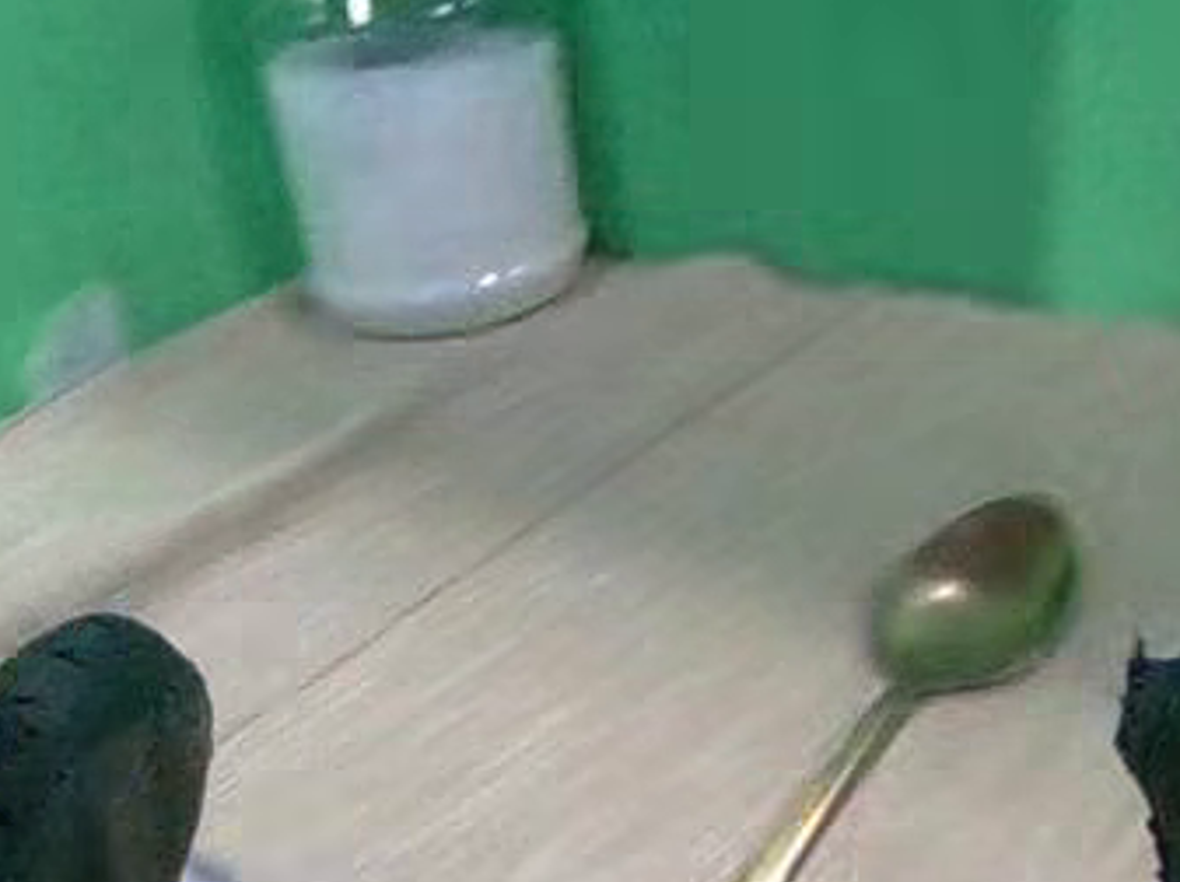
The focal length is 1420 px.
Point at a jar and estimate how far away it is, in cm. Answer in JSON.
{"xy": [411, 40], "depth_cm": 47.3}
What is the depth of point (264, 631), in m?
0.36
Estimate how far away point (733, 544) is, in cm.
37.5
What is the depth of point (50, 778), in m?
0.07
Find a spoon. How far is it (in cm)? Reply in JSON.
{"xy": [971, 610], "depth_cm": 30.0}
